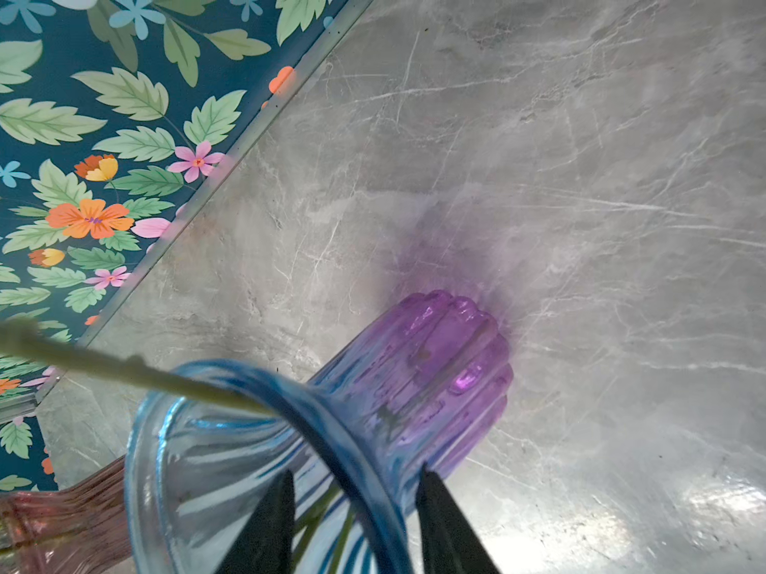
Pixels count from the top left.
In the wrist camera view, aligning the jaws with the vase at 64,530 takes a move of 185 millimeters left and 137 millimeters down.
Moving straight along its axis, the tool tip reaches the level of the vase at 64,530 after 71 millimeters.
